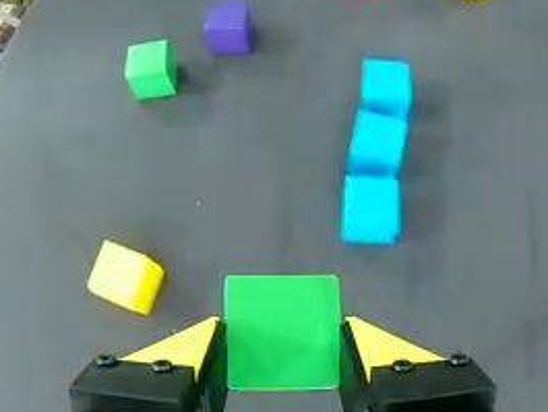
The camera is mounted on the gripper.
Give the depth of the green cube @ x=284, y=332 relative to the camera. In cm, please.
Roughly 10.4 cm.
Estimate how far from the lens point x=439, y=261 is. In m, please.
Its depth is about 0.254 m.
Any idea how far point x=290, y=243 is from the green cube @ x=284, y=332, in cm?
It comes to 16.3 cm.
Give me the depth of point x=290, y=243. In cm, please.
Its depth is about 26.6 cm.
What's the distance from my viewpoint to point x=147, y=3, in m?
I'd say 0.350 m.
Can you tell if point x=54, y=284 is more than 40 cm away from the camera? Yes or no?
no
